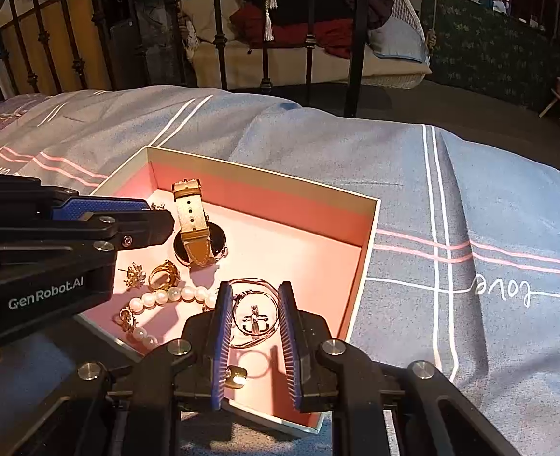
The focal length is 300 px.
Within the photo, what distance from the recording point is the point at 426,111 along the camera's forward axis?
57.84 inches

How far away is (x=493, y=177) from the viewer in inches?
10.98

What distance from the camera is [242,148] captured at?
297 millimetres

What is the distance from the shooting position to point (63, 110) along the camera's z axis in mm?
374

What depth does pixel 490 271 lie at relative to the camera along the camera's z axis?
0.196 meters

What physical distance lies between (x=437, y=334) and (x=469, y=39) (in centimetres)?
232.9

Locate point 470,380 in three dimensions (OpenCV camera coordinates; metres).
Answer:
(0.122, 0.095, 0.140)

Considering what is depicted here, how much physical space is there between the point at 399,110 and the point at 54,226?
5.531ft

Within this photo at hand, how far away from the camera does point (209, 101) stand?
1.161 ft

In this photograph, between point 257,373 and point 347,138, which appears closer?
point 257,373

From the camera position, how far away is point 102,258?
0.254 ft

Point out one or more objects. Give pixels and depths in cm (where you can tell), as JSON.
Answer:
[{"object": "watch", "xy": [196, 230], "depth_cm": 17.5}, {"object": "thin silver bangle", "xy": [254, 313]}, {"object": "pearl bracelet", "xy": [166, 295]}, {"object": "grey-blue checked bedspread", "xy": [495, 201], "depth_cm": 25.2}, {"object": "open box", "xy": [370, 221]}, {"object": "gold earring", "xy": [134, 274], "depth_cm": 19.4}]

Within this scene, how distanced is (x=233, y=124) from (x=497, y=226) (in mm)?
308

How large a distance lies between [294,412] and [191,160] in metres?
0.195

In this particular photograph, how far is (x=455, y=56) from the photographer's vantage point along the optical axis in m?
1.625

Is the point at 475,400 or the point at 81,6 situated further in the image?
the point at 81,6

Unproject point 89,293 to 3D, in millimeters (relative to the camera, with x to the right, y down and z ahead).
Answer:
(-57, 21, 75)

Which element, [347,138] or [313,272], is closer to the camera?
[313,272]
